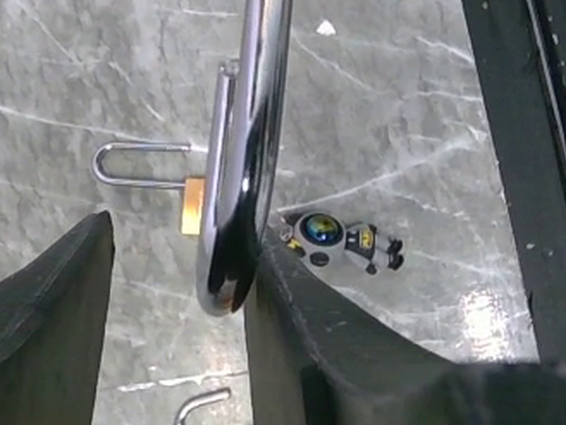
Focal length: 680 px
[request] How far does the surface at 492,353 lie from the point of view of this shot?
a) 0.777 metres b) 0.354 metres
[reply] b
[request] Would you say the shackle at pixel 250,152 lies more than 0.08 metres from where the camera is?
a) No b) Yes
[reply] b
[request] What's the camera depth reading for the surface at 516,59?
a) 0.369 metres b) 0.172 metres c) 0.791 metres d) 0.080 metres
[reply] a
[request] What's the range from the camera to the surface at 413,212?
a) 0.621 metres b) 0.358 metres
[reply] b
